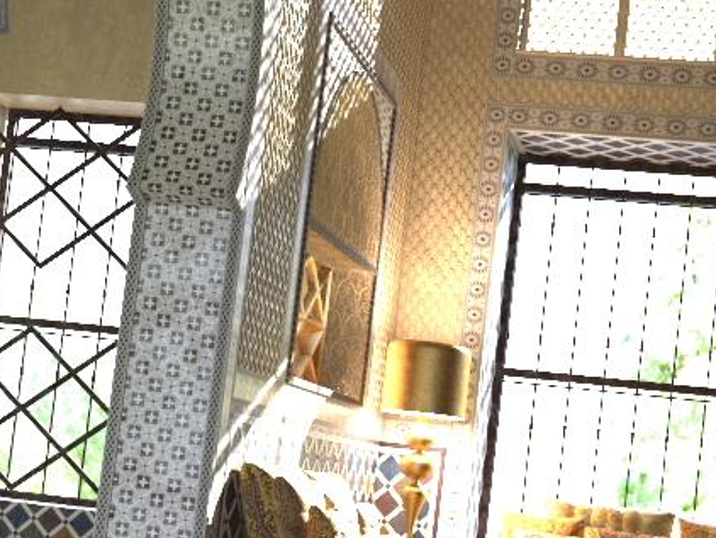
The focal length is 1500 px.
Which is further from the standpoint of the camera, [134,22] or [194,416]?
[134,22]

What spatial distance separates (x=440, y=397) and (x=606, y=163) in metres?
3.46

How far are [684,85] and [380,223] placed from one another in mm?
3187

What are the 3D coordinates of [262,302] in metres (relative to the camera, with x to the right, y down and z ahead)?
(-0.62, 0.23, 9.88)

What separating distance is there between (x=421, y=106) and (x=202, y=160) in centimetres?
541

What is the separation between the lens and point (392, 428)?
1392 centimetres

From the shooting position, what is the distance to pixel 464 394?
13.0 meters

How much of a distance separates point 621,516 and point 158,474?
5431 mm

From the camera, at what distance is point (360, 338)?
508 inches

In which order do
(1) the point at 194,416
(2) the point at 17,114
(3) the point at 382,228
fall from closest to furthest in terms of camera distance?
(1) the point at 194,416 → (3) the point at 382,228 → (2) the point at 17,114

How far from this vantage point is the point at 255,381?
9.85 meters

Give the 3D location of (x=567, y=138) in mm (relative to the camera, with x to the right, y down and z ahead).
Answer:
(1977, -1224, 14217)

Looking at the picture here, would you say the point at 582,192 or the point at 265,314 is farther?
the point at 582,192

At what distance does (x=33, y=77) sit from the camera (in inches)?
601

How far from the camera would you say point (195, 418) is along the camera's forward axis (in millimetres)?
9114

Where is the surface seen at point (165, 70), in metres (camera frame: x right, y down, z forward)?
(-1.18, -1.21, 9.49)

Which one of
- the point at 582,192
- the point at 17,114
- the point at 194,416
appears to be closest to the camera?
the point at 194,416

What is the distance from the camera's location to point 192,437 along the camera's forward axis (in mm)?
9100

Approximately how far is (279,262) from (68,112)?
6296mm

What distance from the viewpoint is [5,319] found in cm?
1558

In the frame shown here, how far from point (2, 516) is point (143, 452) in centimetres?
600

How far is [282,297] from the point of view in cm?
1034

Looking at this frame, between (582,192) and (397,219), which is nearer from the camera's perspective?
(397,219)
